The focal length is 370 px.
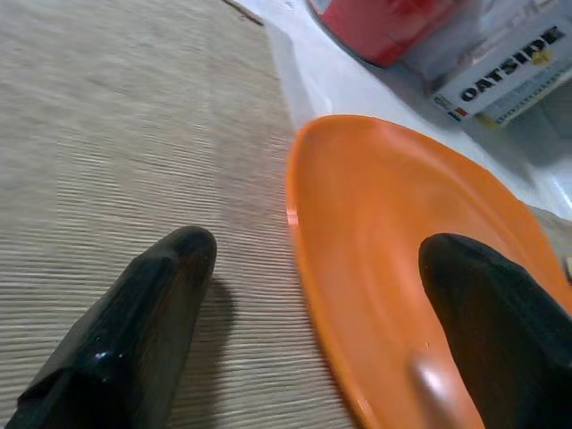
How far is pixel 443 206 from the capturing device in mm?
220

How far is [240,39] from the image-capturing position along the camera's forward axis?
203 mm

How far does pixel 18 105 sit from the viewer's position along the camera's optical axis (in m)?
0.108

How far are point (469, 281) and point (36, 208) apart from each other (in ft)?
0.356

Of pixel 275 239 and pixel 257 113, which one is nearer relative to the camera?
pixel 275 239

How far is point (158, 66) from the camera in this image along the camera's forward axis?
152 millimetres

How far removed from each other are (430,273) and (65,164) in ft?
0.354

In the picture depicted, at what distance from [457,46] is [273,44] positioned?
17.7 cm

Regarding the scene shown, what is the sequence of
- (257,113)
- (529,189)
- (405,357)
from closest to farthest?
(405,357) < (257,113) < (529,189)

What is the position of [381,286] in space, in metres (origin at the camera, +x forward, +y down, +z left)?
(0.148, 0.029, -0.037)

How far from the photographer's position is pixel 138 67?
145mm

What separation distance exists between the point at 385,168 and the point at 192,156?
110mm

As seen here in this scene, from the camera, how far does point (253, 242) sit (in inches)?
5.14

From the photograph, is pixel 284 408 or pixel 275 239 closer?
pixel 284 408

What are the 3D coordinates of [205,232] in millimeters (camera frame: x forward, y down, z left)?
(99, 5, 23)

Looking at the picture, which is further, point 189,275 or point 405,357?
point 405,357

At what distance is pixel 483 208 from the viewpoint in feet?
0.793

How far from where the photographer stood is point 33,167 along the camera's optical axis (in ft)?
0.332

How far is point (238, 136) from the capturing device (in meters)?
0.157

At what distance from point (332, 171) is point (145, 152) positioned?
0.082 metres

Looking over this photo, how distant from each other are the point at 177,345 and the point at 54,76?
10.2 centimetres

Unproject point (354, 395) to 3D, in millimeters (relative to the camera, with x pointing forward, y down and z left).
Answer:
(108, 54, -19)

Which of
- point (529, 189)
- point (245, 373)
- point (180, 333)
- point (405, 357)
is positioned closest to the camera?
point (180, 333)
